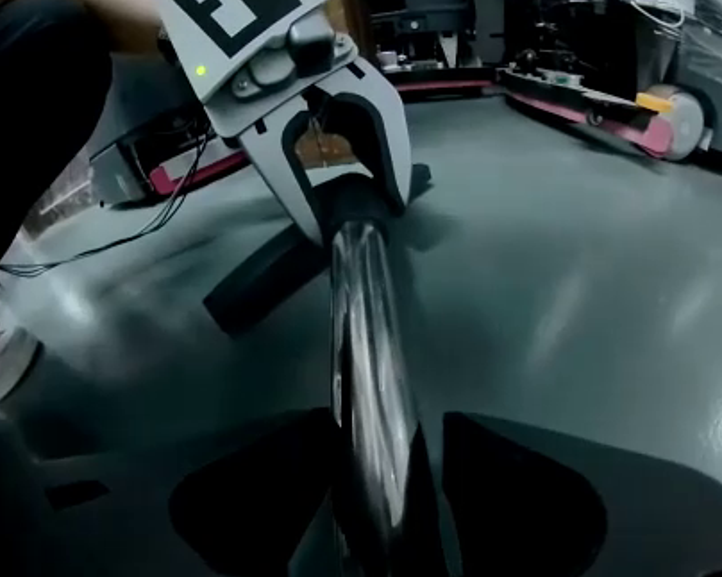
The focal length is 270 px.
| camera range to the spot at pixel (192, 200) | 449 mm |
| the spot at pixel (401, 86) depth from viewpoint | 682 mm |
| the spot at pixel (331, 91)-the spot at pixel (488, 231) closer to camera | the spot at pixel (331, 91) |
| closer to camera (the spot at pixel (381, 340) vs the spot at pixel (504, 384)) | the spot at pixel (381, 340) |
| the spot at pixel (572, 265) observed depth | 182 mm |
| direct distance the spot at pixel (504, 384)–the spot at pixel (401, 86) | 856 mm |
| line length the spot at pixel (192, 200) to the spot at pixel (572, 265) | 572 mm |
